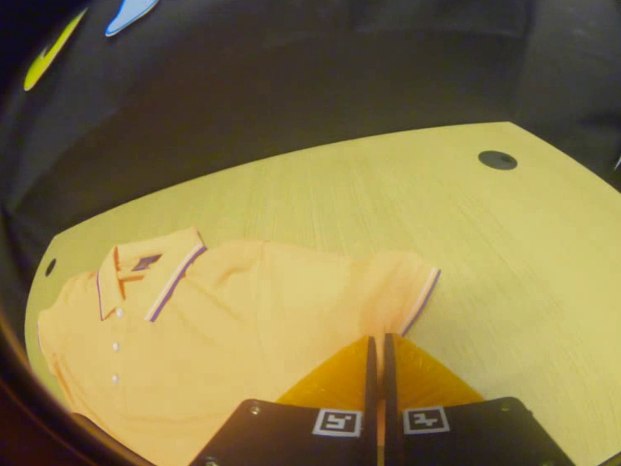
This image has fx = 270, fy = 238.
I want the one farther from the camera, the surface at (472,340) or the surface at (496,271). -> surface at (496,271)
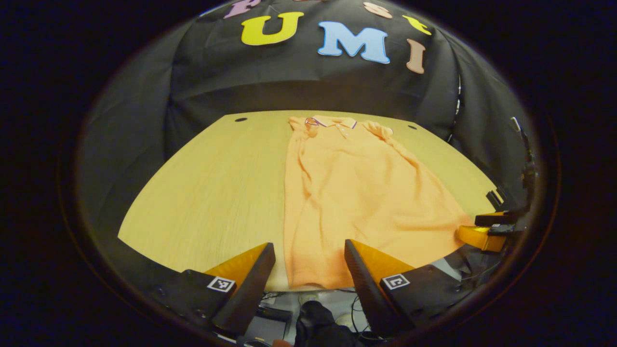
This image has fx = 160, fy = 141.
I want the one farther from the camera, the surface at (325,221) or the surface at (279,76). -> surface at (279,76)
